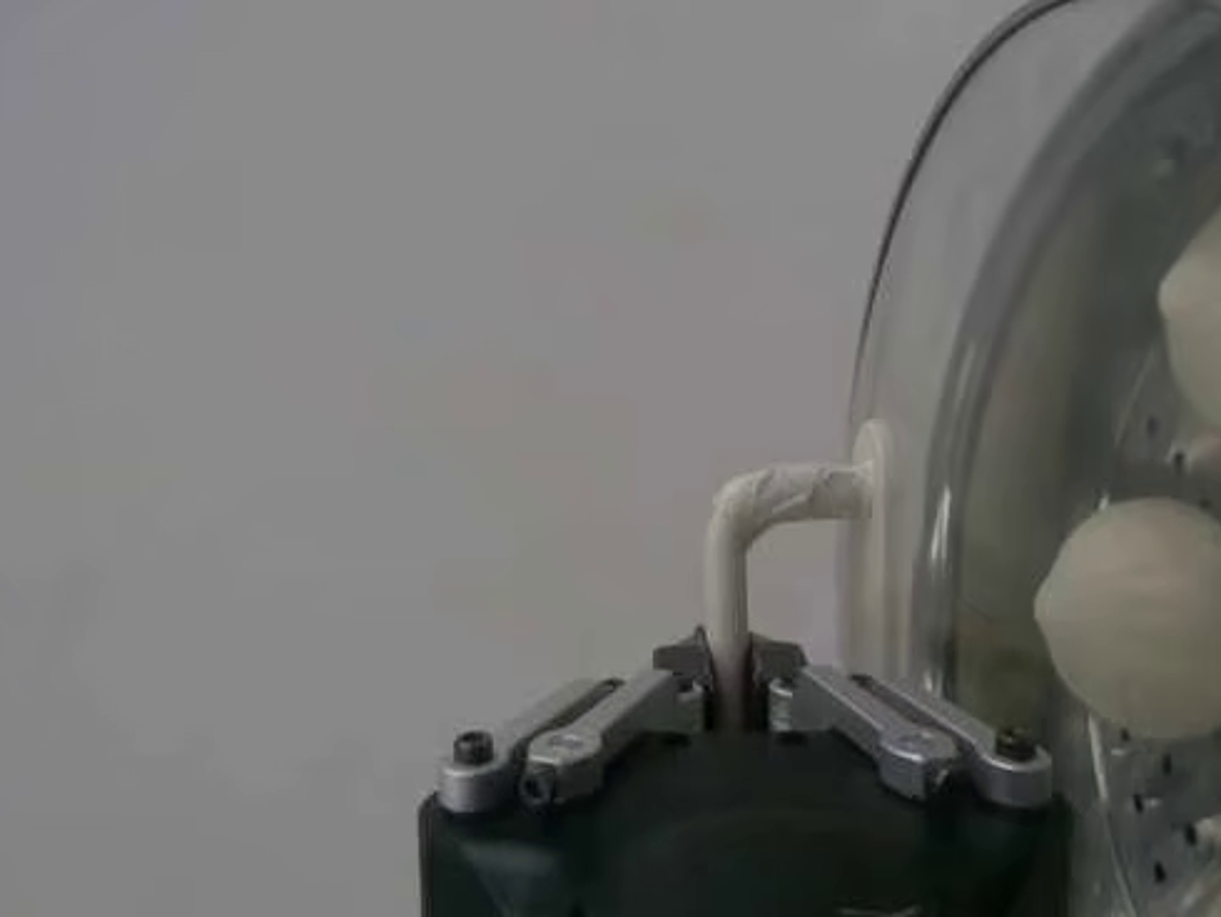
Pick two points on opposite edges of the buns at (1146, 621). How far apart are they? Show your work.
True span ≈ 7.5 cm
Opposite edges: (1146, 499), (1146, 738)
Span in the image = 738 - 499 = 239 px
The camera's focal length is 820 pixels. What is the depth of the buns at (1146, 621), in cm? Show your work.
Distance from the camera = focal length * true span / span in the image = 820 * 7.5 / 239 = 25.7 cm
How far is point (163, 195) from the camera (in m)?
0.52
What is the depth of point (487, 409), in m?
0.52
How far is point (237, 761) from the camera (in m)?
0.49
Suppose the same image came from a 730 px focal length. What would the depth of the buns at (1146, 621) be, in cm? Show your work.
Distance from the camera = focal length * true span / span in the image = 730 * 7.5 / 239 = 22.9 cm
